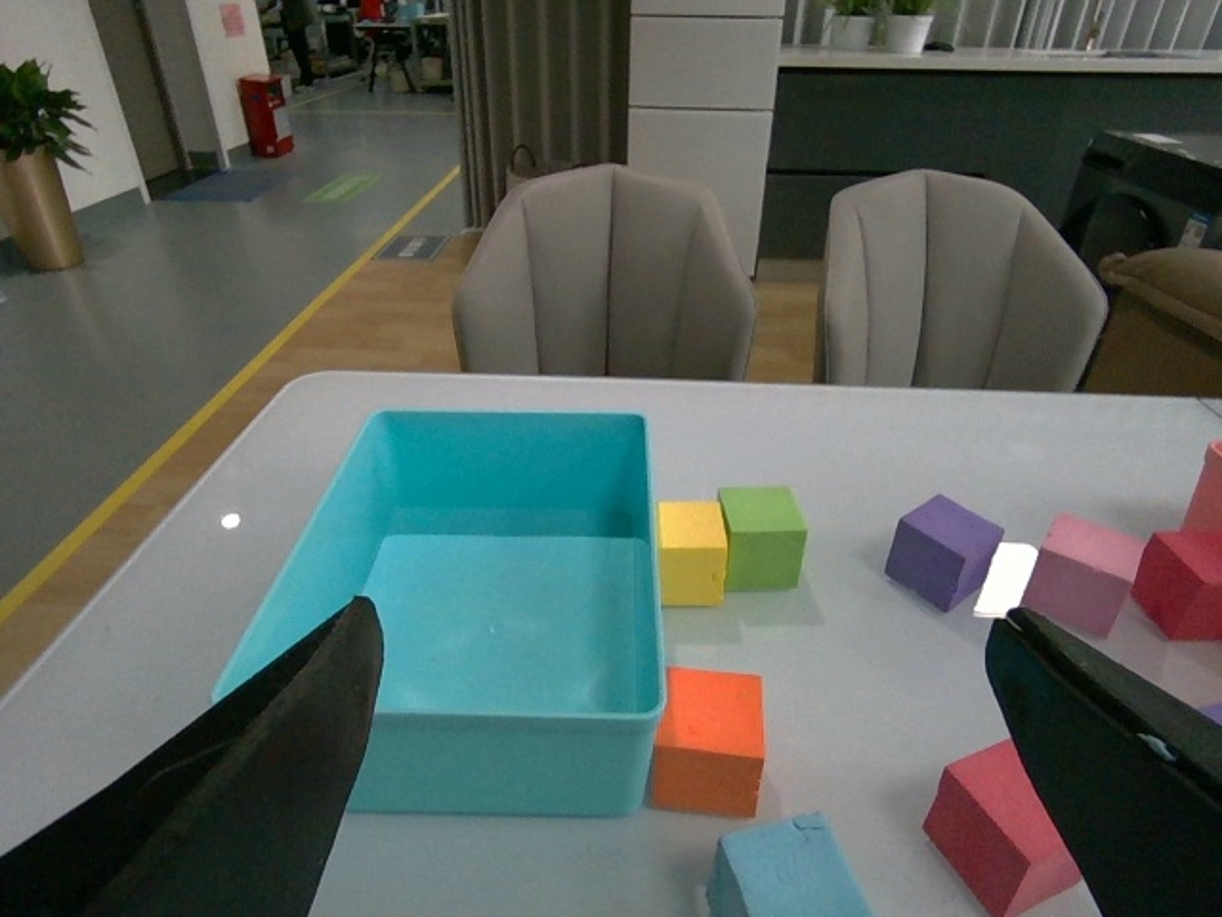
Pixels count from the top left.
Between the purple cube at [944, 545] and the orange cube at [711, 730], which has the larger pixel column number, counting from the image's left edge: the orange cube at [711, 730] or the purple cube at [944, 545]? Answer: The purple cube.
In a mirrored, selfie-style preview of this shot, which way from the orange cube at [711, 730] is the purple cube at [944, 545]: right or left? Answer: Left.
